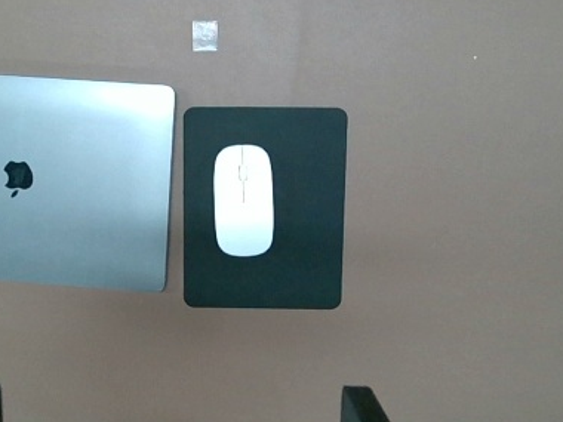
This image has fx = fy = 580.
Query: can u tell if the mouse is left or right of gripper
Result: right
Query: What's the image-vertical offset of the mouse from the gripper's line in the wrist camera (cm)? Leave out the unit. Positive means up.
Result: +4.3
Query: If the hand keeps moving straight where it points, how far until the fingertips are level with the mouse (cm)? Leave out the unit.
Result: 41.8
